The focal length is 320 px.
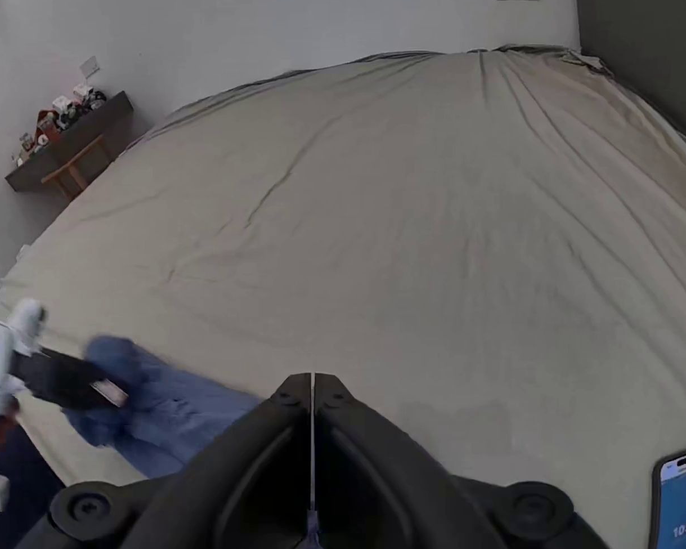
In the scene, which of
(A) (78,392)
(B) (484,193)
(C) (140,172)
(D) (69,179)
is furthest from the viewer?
(D) (69,179)

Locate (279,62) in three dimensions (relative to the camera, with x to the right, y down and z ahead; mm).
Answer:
(-260, -918, 1169)

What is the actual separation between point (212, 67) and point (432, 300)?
1.500m

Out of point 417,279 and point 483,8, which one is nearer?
point 417,279

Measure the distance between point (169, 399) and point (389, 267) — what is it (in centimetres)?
29.6

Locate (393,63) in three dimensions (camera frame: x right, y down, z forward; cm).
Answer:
(20.3, -77.1, 100.8)

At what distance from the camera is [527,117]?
559 mm

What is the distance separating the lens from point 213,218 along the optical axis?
1.857 feet

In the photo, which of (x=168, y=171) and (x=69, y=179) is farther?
(x=69, y=179)

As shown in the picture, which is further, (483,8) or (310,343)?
(483,8)

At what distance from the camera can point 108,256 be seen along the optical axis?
1.912 feet

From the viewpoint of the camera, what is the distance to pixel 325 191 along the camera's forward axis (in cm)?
53.5

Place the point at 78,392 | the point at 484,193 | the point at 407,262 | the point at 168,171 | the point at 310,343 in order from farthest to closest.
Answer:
1. the point at 168,171
2. the point at 484,193
3. the point at 407,262
4. the point at 310,343
5. the point at 78,392

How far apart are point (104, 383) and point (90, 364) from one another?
0.025 metres

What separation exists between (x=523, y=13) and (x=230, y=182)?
1.226 m

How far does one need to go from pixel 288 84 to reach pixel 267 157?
0.653 meters

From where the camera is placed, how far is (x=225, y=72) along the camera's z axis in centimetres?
123.1

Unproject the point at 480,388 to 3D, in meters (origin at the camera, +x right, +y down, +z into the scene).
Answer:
(0.129, 0.107, 0.272)

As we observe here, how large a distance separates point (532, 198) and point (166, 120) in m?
1.576

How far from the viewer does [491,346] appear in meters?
0.296

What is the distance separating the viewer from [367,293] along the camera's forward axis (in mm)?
376

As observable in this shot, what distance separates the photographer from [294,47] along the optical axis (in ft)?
3.636

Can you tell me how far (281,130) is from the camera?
77.8 centimetres
